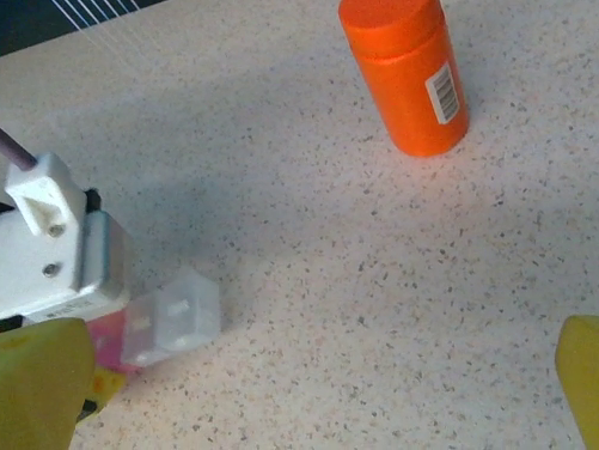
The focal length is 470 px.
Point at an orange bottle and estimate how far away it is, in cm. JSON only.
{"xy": [392, 18], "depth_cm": 22.4}
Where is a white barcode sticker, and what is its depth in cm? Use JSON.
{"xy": [440, 87], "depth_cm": 25.8}
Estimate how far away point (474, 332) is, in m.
0.23
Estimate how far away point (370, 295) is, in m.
0.26
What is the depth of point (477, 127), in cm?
30.0
